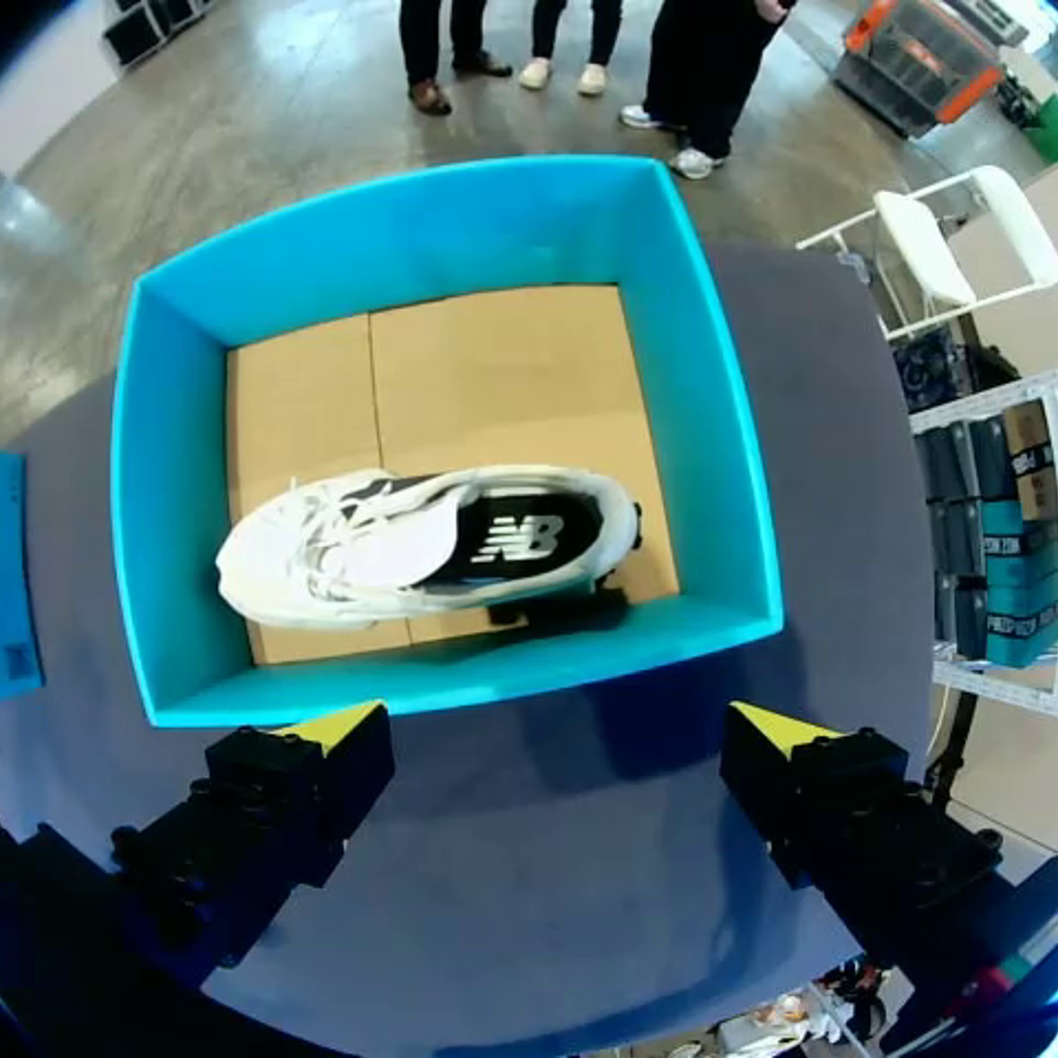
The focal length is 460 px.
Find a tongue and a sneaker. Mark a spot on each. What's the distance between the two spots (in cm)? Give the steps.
Tongue: pixel (413, 545), depth ≈ 22.5 cm
Sneaker: pixel (360, 549), depth ≈ 23.9 cm
Offset across the image ≈ 3.6 cm
Depth offset = 23.9 - 22.5 = 1.4 cm
Distance = √(offset across the image² + depth offset²) = √(3.6² + 1.4²) = 3.9 cm
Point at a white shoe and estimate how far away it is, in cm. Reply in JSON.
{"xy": [693, 164], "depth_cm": 114.5}
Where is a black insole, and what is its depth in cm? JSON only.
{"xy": [512, 538], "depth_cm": 29.5}
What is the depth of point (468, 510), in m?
0.292
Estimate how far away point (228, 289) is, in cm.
23.8
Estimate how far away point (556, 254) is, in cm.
30.6
